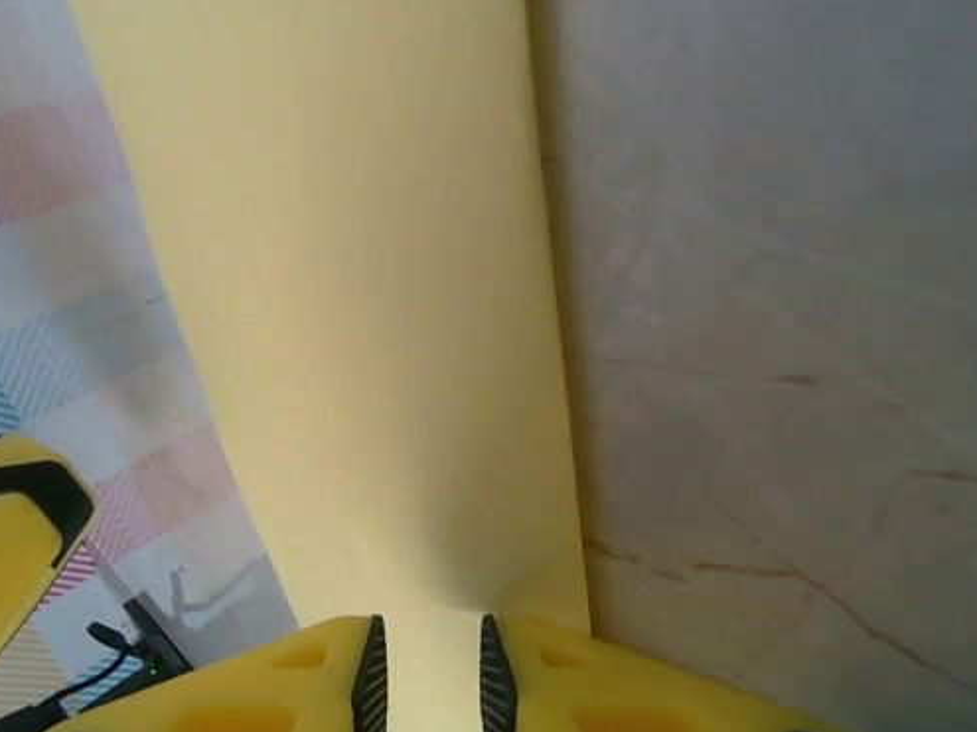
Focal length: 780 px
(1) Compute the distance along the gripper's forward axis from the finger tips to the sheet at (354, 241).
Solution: The sheet at (354, 241): 0.6 inches.
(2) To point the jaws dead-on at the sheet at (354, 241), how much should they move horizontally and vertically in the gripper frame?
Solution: Move the gripper 0.3 inches to the left and 1.8 inches up.
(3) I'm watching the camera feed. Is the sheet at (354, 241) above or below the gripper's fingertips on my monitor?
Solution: The sheet at (354, 241) appears above the gripper's fingertips in the photo.
